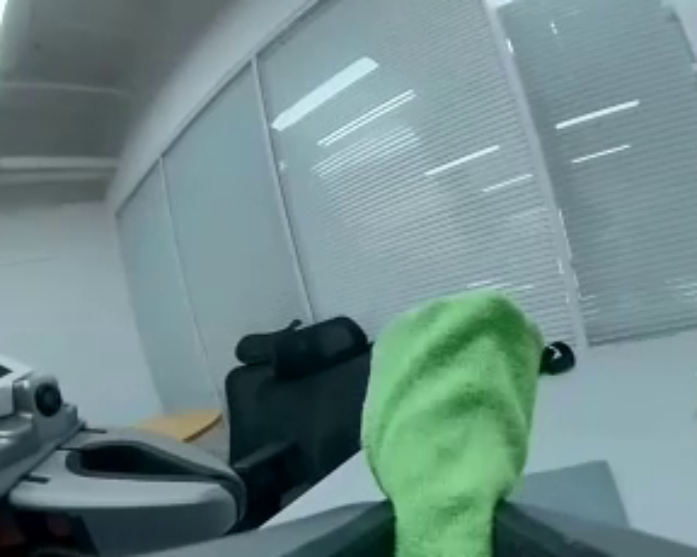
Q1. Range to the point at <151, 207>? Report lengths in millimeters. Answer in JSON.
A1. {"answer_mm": 2618}

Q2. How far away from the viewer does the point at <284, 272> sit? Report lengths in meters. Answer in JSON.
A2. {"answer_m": 1.74}

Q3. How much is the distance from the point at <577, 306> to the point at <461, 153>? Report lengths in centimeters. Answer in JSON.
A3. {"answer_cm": 62}

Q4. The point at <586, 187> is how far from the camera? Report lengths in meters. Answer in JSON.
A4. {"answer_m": 0.90}

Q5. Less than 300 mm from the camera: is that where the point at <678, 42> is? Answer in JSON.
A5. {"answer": false}

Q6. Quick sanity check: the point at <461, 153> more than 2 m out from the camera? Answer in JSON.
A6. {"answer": false}

